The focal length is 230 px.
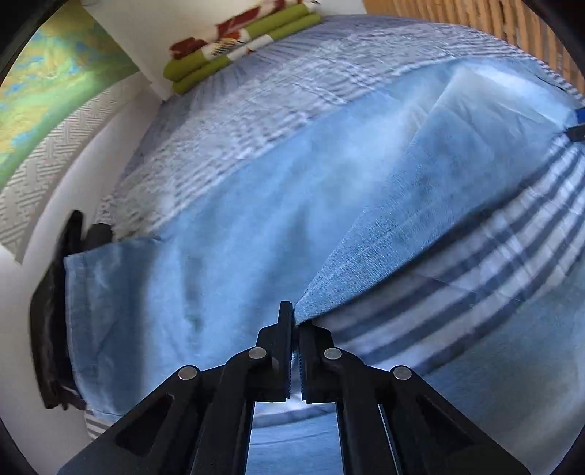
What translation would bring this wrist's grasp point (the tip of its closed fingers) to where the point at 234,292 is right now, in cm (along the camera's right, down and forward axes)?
(-4.8, 0.0, 4.8)

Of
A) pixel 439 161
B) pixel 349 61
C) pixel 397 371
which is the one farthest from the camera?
pixel 349 61

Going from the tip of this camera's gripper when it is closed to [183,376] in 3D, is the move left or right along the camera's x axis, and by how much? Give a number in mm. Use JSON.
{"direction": "left", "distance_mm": 40}

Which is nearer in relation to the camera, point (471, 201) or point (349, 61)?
point (471, 201)

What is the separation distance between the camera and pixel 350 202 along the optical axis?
6.89 inches

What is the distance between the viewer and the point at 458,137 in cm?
13.3

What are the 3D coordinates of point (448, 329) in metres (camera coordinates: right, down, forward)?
(0.097, 0.050, 0.110)

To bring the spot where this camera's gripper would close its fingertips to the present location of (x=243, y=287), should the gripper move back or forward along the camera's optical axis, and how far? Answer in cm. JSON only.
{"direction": "forward", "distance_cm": 4.5}

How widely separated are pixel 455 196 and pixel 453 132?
0.069 metres

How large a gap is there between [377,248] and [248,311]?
10.4 centimetres

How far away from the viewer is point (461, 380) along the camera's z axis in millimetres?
91

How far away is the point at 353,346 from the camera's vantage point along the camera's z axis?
13.2 centimetres

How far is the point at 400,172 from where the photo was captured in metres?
0.134

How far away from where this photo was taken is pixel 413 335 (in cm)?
11.9

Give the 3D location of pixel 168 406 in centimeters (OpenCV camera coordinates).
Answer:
(-4.2, 5.3, 5.4)

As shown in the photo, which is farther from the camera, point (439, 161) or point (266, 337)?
point (439, 161)

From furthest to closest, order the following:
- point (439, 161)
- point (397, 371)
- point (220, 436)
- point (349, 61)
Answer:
point (349, 61)
point (439, 161)
point (397, 371)
point (220, 436)

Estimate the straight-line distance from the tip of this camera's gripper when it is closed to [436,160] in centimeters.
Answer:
14.6

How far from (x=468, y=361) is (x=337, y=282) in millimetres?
102

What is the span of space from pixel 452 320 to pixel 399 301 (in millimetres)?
40

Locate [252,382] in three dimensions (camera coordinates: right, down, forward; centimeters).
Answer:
(-1.5, 4.8, 7.0)

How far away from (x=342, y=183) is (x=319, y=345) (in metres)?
0.142

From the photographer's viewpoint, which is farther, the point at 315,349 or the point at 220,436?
the point at 315,349

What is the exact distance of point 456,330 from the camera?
0.107 metres

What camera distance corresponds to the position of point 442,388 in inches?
3.70

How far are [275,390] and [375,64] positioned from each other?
21.66 inches

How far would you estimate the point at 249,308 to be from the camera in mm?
165
